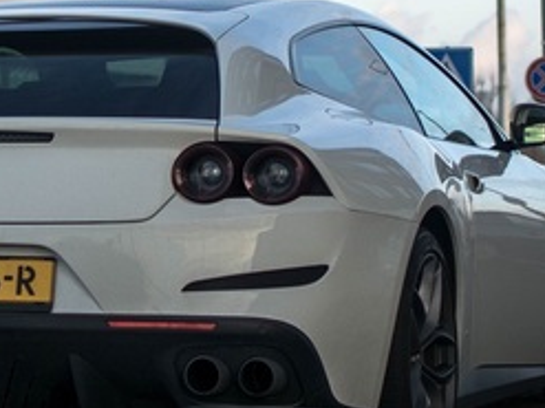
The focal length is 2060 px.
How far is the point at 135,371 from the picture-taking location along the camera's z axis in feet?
17.6

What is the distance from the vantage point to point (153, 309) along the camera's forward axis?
17.5ft

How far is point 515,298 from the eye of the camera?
282 inches

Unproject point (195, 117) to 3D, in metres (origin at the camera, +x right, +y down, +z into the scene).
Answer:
(-0.21, -0.23, 5.52)

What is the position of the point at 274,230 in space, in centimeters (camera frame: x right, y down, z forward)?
(1, 7, 536)

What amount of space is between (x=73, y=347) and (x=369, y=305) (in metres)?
0.82

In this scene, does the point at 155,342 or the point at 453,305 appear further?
the point at 453,305

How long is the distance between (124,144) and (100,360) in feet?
1.89

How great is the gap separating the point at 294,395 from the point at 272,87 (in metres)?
0.88

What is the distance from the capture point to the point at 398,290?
571 cm

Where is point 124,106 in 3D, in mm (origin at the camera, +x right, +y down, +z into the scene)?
(-404, -265, 5625)

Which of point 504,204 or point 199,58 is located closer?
point 199,58

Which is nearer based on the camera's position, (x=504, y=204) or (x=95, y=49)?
(x=95, y=49)

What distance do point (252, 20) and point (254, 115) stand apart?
0.57 meters

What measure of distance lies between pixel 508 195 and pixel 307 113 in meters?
1.59

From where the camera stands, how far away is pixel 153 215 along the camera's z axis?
17.6 feet

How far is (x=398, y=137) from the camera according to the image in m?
6.09

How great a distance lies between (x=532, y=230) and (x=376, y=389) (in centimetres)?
187

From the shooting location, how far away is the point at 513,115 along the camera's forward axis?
8.20 metres

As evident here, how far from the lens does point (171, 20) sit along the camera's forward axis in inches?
232

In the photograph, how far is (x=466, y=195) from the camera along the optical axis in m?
6.58
